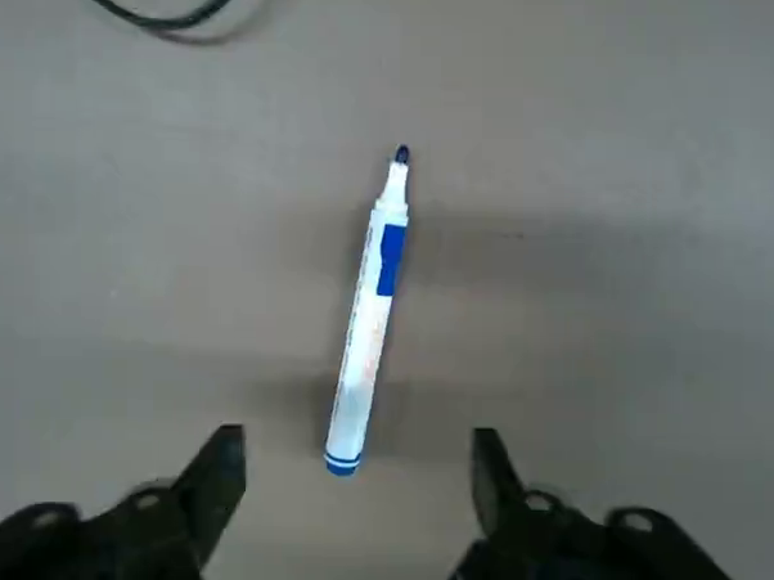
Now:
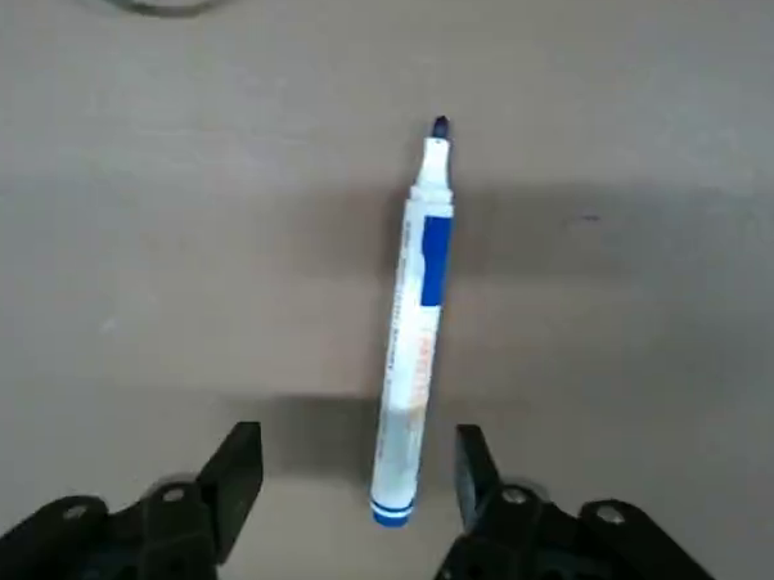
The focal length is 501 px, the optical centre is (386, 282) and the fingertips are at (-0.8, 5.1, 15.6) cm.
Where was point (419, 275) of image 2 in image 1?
[377, 271]
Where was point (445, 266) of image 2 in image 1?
[398, 265]
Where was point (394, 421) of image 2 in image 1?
[349, 391]
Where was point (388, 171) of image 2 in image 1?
[357, 187]
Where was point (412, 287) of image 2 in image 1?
[370, 279]
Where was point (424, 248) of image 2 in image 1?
[382, 250]
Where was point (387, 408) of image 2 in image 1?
[344, 378]
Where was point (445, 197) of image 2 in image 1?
[402, 210]
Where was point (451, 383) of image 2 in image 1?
[400, 364]
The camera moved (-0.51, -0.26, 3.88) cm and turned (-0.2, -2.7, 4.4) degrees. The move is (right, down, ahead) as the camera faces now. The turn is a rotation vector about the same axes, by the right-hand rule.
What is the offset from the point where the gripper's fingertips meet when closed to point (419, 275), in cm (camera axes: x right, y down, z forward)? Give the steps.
In image 1: (377, 271)
Lens distortion: small
With the camera's turn undone = (377, 271) rotated by (0.2, 2.7, -4.4) degrees = (400, 269)
Disparity in x = 400 - 419 = -19 px
Pixels from centre = 400 - 386 = 14 px
Depth = (focal length * move right - pixels from centre * move ahead) / disparity = (501 * (-0.51) - 14 * 3.88) / (-19) = (-255.51 - 54.32) / (-19) = -309.83 / (-19) = 16.3 cm
Right of the camera = (x - centre x) * depth / focal length = (419 - 386) * 16.3 / 501 = 1.1 cm
Down from the camera = (y - centre y) * depth / focal length = (275 - 282) * 16.3 / 501 = -0.2 cm
Offset = (right, down, depth) - fingertips = (1.1, -0.2, 16.3) - (-0.8, 5.1, 15.6) = (1.9, -5.3, 0.7) cm
Between the fingers? no
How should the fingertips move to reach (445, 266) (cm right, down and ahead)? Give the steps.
In image 1: (398, 265)
Lens distortion: small
With the camera's turn undone = (398, 265) rotated by (0.2, 2.7, -4.4) degrees = (420, 261)
Disparity in x = 420 - 445 = -25 px
Pixels from centre = 420 - 386 = 34 px
Depth = (focal length * move right - pixels from centre * move ahead) / disparity = (501 * (-0.51) - 34 * 3.88) / (-25) = (-255.51 - 131.92) / (-25) = -387.43 / (-25) = 15.5 cm
Right of the camera = (x - centre x) * depth / focal length = (445 - 386) * 15.5 / 501 = 1.8 cm
Down from the camera = (y - centre y) * depth / focal length = (266 - 282) * 15.5 / 501 = -0.5 cm
Offset = (right, down, depth) - fingertips = (1.8, -0.5, 15.5) - (-0.8, 5.1, 15.6) = (2.6, -5.6, -0.1) cm
Between the fingers? no
